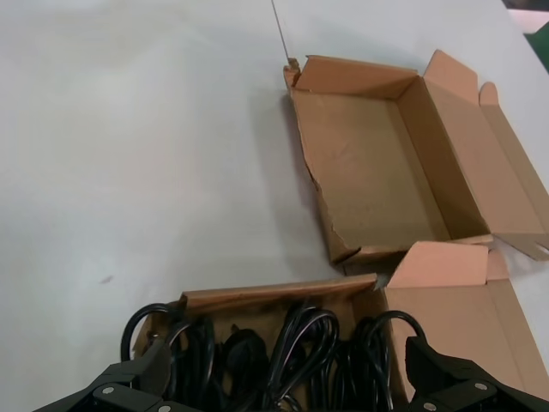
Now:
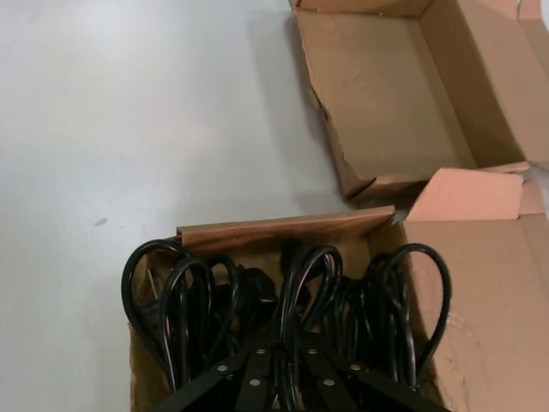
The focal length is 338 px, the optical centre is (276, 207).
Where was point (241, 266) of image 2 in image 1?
[235, 327]
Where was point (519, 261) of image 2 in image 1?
[487, 324]
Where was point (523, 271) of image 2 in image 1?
[491, 334]
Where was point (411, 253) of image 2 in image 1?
[392, 319]
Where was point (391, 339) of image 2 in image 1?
[374, 401]
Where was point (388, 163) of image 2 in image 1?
[370, 230]
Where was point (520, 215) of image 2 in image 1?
[487, 281]
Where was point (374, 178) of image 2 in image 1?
[359, 248]
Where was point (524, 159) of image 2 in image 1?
[488, 232]
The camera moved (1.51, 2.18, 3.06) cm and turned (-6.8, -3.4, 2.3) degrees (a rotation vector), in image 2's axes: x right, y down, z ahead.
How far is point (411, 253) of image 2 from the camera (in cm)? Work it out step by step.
In image 1: (392, 319)
Lens distortion: small
Corrected for the turn = (392, 319) rotated by (6.8, 3.4, -2.3) degrees = (415, 273)
Shift in y = 273 − 253 = 20 px
Pixels from centre = 273 − 207 = 66 px
Depth = (focal length × move down − pixels from centre × move ahead) ÷ shift = (338 × 2.18 − 66 × 3.06) ÷ 20 = (736.84 − 201.96) ÷ 20 = 534.88 ÷ 20 = 26.7 cm
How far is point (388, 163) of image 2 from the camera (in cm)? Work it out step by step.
In image 1: (370, 230)
Lens distortion: small
Corrected for the turn = (370, 230) rotated by (6.8, 3.4, -2.3) degrees = (392, 186)
Shift in y = 186 − 163 = 23 px
Pixels from centre = 186 − 207 = -21 px
Depth = (focal length × move down − pixels from centre × move ahead) ÷ shift = (338 × 2.18 − (-21) × 3.06) ÷ 23 = (736.84 − (-64.26)) ÷ 23 = 801.1 ÷ 23 = 34.8 cm
